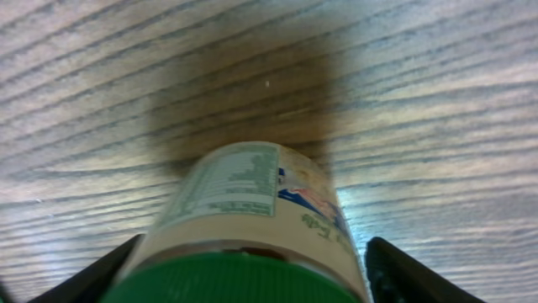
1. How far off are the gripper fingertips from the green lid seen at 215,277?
44 millimetres
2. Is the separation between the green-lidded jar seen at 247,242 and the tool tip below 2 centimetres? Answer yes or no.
no
